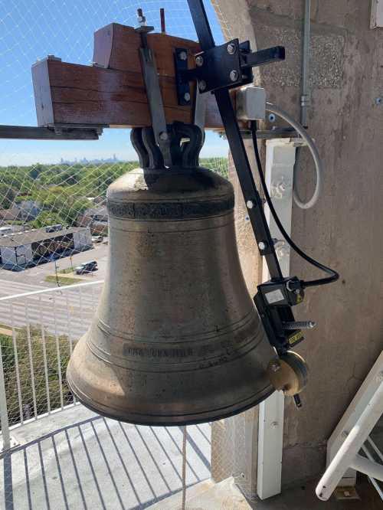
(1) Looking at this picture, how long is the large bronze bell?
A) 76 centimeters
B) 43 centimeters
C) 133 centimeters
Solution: A
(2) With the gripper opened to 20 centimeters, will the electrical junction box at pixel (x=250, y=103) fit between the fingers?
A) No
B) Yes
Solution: B
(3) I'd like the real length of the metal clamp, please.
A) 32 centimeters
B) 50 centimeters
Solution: A
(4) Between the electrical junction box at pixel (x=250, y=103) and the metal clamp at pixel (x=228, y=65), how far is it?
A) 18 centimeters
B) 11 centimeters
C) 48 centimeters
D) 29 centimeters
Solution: D
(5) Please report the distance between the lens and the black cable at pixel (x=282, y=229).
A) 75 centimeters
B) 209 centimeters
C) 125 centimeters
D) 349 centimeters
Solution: B
